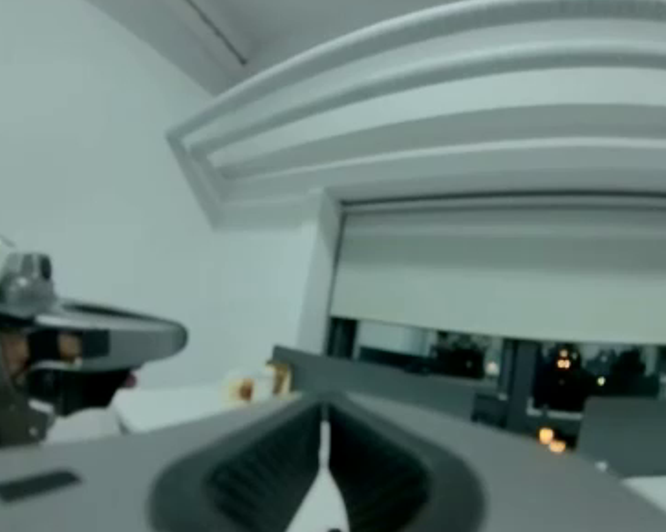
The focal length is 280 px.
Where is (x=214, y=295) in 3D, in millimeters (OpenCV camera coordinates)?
(-700, 176, 1551)

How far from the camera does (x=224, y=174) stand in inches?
68.34

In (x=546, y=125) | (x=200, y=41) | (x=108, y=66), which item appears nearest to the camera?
(x=546, y=125)

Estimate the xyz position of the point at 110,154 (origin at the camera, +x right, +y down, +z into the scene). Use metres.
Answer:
(-1.126, -0.567, 1.107)

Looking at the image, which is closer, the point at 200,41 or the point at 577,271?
the point at 577,271

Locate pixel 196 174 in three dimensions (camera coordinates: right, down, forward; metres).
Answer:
(-0.856, -0.577, 1.574)

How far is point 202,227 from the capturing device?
1.619m

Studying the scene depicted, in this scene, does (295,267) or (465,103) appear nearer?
(465,103)

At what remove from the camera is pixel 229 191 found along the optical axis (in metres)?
1.751

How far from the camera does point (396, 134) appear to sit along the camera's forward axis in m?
1.150

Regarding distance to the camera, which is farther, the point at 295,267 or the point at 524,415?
the point at 295,267

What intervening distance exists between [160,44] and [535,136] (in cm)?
214.1

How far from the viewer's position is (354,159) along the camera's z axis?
1.347m

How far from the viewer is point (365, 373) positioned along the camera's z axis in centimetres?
93.0

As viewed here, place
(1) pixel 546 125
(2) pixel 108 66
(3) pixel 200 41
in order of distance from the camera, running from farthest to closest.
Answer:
(3) pixel 200 41, (2) pixel 108 66, (1) pixel 546 125

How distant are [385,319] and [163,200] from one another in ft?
4.465

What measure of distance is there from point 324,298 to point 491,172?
0.943 meters

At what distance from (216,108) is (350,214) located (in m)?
0.869

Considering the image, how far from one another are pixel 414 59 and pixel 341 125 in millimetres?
596

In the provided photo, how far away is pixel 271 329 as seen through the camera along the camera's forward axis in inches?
50.38

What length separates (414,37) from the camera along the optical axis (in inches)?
27.27

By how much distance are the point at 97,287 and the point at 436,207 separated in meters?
1.678

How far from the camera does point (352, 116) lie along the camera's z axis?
124.9 centimetres
